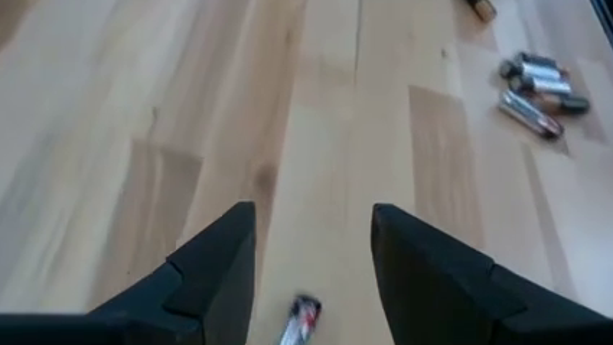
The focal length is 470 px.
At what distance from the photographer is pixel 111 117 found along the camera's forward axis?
25.8cm

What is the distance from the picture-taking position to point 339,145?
30.3 centimetres

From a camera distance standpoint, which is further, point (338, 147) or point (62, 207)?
point (338, 147)

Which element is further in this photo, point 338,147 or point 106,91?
point 338,147

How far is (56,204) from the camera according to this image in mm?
223

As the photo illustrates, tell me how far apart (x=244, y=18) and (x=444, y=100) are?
0.536ft

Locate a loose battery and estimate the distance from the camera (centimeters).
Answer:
(290, 332), 22.4 centimeters

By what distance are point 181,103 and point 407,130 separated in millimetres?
155

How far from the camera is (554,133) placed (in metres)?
0.36

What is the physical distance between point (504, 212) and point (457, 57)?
0.15m

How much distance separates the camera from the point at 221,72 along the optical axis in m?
0.30

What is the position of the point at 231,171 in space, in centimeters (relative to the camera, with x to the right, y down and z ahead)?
(-4.3, -0.1, 26.6)

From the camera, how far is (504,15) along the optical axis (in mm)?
457

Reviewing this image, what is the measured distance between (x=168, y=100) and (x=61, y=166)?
0.07m

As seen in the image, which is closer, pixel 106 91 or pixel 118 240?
pixel 118 240

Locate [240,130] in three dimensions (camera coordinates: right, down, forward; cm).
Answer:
(-4.1, -2.6, 28.3)

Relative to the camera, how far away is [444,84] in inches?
14.58

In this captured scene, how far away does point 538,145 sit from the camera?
14.40 inches
